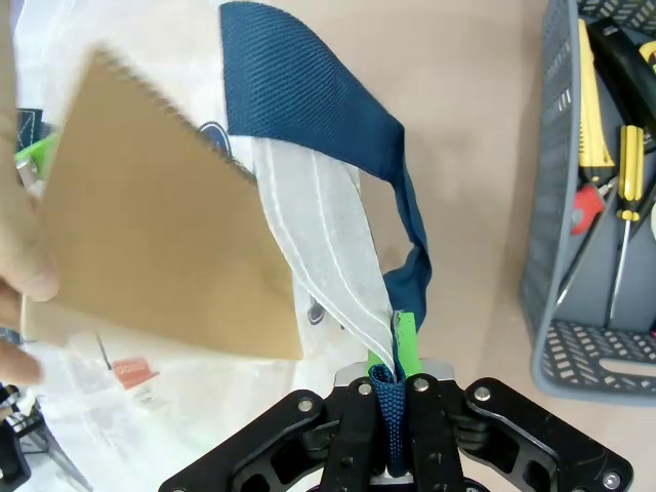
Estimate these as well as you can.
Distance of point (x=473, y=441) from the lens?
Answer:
96 mm
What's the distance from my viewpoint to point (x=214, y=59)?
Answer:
355 mm
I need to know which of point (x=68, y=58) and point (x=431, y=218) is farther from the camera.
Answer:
Point (x=68, y=58)
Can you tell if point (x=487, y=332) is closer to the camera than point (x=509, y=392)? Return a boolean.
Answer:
False
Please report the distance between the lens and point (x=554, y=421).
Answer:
78 mm
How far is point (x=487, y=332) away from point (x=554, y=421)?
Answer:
239 mm
